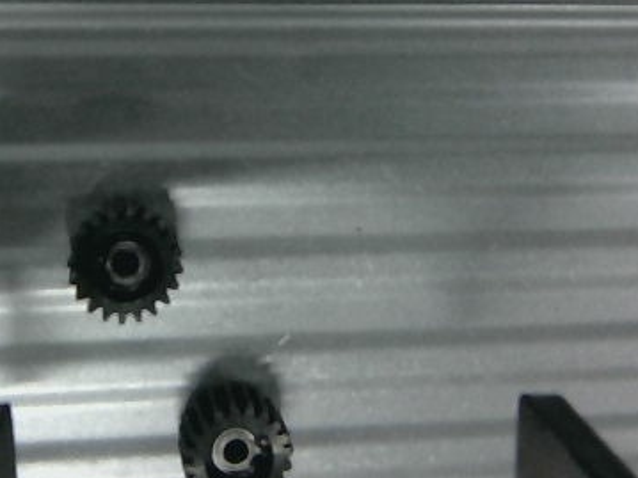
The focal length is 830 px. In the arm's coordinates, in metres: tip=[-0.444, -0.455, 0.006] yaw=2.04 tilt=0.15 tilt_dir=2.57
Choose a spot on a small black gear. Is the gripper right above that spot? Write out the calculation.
Small black gear: pixel (237, 446)
Going straight down, the gripper lands at: (259, 419)
Gap right in the picture ≈ -0.004 m
Gap up in the picture ≈ -0.006 m
Picture right, in the arm's axes = (cos(yaw), sin(yaw)) = (cos(2.04), sin(2.04)) = (-0.452, 0.892)
Picture up, in the arm's axes = (-sin(yaw), cos(yaw)) = (-0.892, -0.452)
Move = gap right × picture right + gap up × picture up = -0.004 × (-0.452, 0.892) + (-0.006) × (-0.892, -0.452) = (0.007, -0.001) m
Goal = tip + move = (-0.444, -0.455) + (0.007, -0.001) = (-0.437, -0.456) m
Length of the move = √(0.007² + (-0.001)²) = 0.007 m
Lined up (within 0.02 m)? 0.007 < 0.02, so yes
